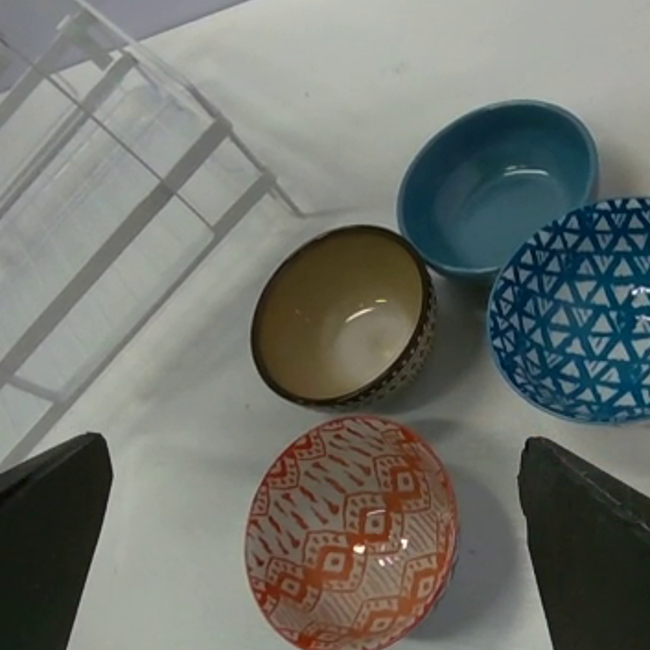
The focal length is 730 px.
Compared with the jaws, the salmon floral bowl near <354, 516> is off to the right.
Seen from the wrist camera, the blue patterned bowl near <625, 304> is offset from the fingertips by 15.5 cm right.
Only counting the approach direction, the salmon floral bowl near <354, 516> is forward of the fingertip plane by 11.3 cm.
